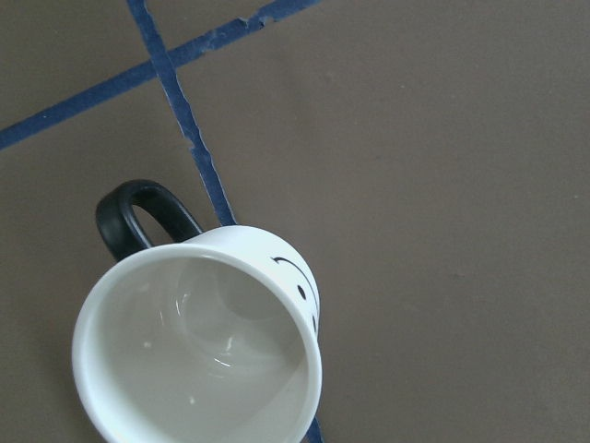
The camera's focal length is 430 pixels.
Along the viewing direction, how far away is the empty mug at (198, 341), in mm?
226 millimeters
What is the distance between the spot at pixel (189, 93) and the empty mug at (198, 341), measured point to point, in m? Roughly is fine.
0.14 meters
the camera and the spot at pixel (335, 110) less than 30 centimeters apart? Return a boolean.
True
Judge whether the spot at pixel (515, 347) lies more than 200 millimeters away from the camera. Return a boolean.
True
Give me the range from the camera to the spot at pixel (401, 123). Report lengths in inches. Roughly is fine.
10 inches
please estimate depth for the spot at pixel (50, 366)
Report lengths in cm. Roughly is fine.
28 centimeters
